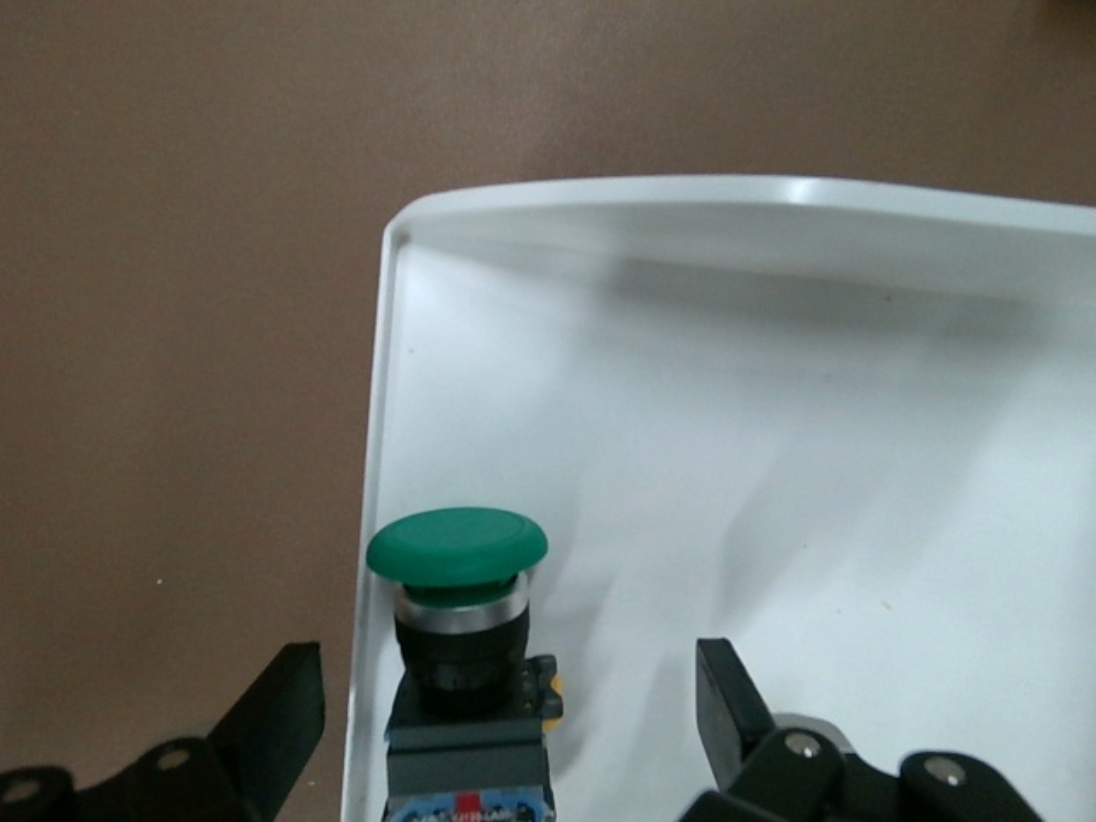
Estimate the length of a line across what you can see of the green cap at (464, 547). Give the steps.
Actual size ≈ 3.7 cm
Edge pixels: (369, 547), (547, 547)
Size in pixels = 547 − 369 = 178 px
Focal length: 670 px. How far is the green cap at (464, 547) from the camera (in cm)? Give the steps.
Distance from the camera = focal length × actual size / size in pixels = 670 × 3.7 / 178 = 13.9 cm
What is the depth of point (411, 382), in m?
0.151
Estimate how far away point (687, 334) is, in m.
0.169
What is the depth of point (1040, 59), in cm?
24.5
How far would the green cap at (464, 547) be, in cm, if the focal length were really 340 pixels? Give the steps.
Distance from the camera = focal length × actual size / size in pixels = 340 × 3.7 / 178 = 7.1 cm
